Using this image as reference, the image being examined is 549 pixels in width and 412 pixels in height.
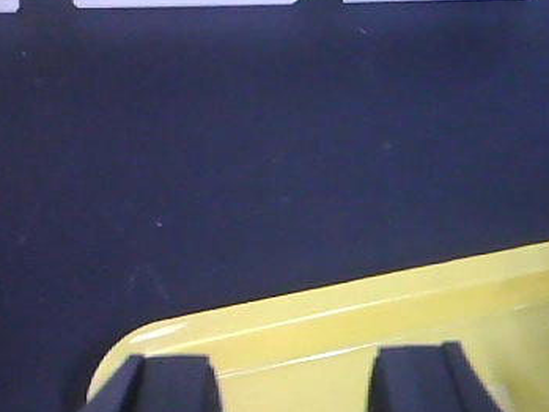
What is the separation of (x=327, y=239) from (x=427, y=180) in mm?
71

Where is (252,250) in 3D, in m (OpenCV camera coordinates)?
(-0.011, 0.023, 0.392)

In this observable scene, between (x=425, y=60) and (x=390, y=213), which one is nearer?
(x=390, y=213)

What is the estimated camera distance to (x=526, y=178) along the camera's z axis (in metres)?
0.441

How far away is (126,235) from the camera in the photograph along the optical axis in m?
0.386

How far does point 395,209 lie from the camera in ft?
1.368

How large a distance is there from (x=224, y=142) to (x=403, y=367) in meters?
0.315

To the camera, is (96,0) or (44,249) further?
(96,0)

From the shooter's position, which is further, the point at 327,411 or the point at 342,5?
the point at 342,5

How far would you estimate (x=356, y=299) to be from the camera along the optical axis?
35.5 centimetres

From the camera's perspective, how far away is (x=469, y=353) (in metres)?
0.386

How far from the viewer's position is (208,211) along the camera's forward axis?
39.9cm

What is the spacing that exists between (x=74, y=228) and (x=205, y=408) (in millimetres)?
293

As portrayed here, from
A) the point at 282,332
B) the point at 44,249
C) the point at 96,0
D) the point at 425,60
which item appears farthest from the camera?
the point at 425,60

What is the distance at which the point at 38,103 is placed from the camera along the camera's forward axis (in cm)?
41.2

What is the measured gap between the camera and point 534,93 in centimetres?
47.1

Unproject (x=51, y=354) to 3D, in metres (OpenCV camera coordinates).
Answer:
(-0.102, 0.068, 0.355)

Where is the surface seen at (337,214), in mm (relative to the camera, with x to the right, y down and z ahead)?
(34, 5, 410)

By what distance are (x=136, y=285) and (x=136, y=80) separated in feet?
0.395

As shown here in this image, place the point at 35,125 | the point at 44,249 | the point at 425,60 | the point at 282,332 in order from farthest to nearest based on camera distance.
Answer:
the point at 425,60 → the point at 35,125 → the point at 44,249 → the point at 282,332

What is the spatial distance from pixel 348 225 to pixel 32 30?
205 mm

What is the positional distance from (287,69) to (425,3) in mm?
109

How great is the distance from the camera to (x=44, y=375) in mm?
351
